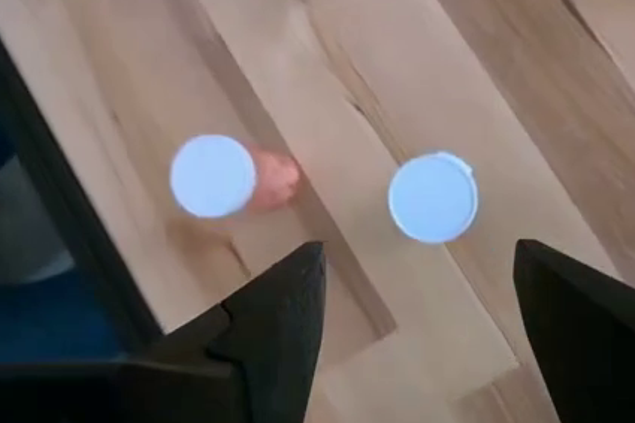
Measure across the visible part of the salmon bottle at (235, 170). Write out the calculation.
Real size ≈ 2.3 cm
Opposite edges: (235, 139), (235, 212)
Apparent size = 212 − 139 = 73 px
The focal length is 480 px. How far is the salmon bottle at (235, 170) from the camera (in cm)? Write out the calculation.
Distance from the camera = focal length × real size / apparent size = 480 × 2.3 / 73 = 15.1 cm
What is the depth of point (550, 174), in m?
0.20
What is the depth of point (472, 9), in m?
0.20
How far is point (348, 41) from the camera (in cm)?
21.2
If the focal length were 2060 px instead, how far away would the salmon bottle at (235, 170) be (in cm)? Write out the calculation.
Distance from the camera = focal length × real size / apparent size = 2060 × 2.3 / 73 = 64.9 cm
